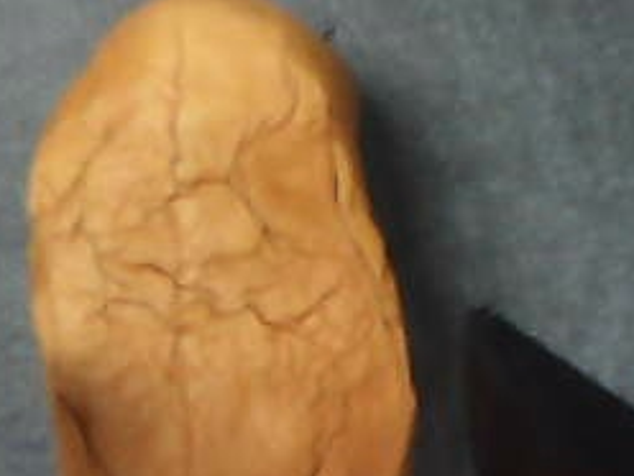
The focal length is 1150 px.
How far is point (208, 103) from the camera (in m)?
0.156
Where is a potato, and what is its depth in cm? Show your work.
Pixel: (216, 308)
Edges: (41, 351), (397, 297)
Size in the image = sqrt((397 - 41)^2 + (351 - 297)^2) = 360 px
Physical size ≈ 4.7 cm
Depth = focal length * physical size / size in the image = 1150 * 4.7 / 360 = 15.0 cm
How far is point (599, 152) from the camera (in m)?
0.195
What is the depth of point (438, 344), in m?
0.188
